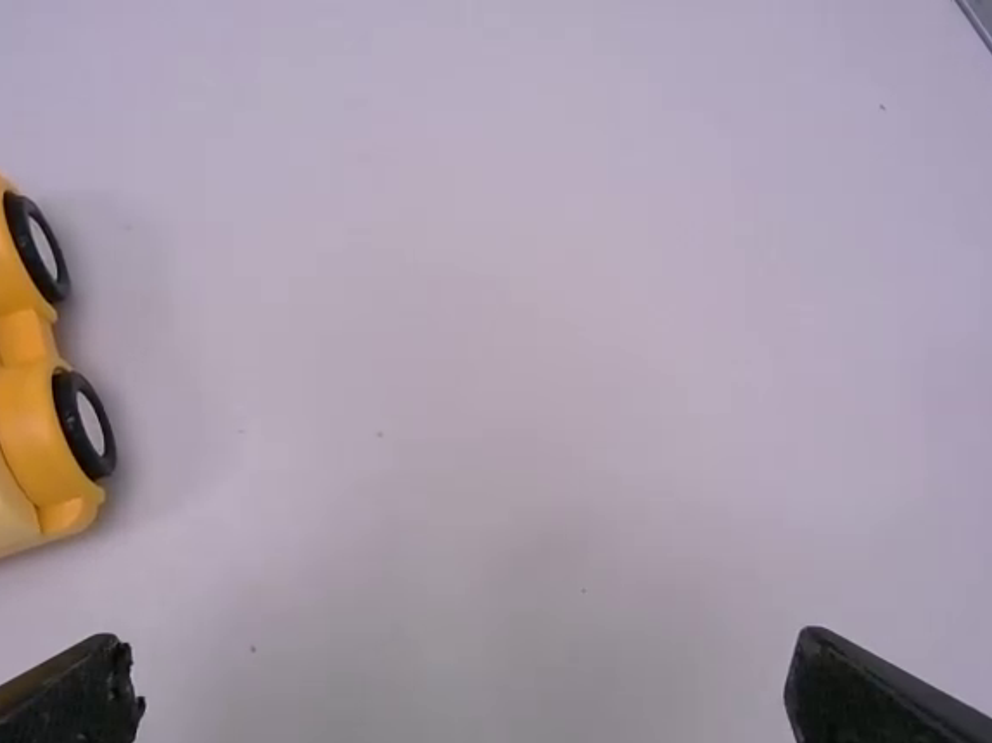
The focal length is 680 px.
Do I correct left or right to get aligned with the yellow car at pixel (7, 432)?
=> That's left.
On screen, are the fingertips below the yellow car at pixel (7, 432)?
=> Yes.
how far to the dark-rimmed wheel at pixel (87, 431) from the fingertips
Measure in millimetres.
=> Roughly 104 millimetres.
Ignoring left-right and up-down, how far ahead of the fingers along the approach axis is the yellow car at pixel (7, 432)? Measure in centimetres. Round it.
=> Something like 5 centimetres.
